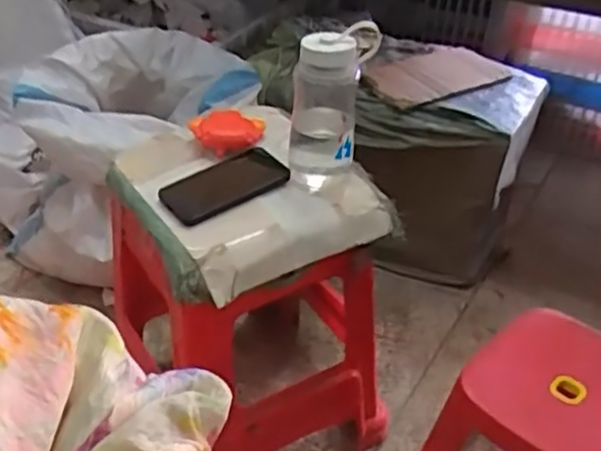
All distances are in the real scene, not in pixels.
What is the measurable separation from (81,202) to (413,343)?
736 millimetres

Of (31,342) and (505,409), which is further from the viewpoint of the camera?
(505,409)

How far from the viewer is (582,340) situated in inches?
42.36

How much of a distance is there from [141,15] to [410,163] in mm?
799

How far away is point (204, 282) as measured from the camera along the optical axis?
849 mm

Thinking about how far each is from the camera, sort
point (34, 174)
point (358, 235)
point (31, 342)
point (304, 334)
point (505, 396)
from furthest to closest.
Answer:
point (34, 174) > point (304, 334) > point (505, 396) > point (358, 235) > point (31, 342)

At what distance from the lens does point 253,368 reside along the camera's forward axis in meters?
1.380

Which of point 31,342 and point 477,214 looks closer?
point 31,342

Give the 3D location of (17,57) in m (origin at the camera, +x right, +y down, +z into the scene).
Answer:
(-0.702, -0.416, 1.724)

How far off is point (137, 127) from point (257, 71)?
276 mm

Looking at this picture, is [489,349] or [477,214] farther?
[477,214]

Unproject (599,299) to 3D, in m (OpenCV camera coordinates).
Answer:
(0.710, 0.181, 1.748)

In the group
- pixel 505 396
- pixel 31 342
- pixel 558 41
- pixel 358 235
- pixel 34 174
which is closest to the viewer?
pixel 31 342

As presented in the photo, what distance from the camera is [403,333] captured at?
148.0cm

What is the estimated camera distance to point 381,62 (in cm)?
160.3

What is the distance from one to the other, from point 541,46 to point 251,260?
1401 mm

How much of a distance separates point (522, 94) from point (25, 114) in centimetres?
98.0

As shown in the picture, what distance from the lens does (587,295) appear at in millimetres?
1766

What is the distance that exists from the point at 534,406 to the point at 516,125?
0.591 meters

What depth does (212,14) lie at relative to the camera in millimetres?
1819

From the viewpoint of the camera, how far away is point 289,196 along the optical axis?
3.109ft

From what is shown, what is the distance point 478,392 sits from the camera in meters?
1.036

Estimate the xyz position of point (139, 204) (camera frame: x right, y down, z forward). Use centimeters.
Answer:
(-22.2, -2.9, 95.4)
